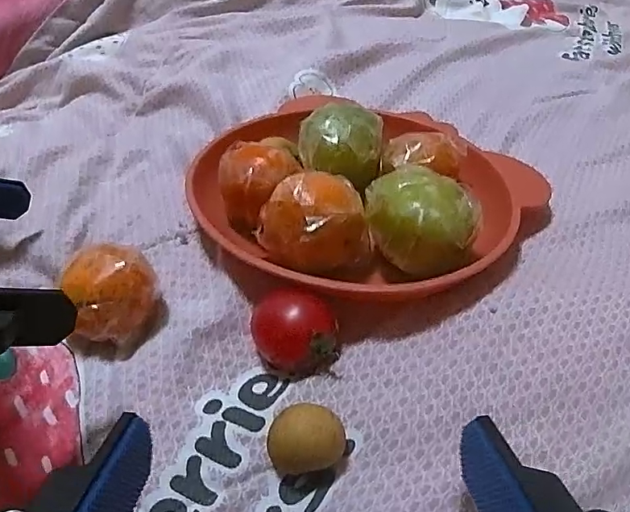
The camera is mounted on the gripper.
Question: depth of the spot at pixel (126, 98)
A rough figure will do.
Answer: ~13 inches.

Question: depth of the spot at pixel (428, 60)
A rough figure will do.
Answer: ~13 inches.

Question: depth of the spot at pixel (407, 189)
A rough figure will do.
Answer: ~7 inches.

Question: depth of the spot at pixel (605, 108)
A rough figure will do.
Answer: ~11 inches.

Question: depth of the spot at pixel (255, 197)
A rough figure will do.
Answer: ~8 inches.

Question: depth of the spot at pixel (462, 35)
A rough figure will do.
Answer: ~15 inches.

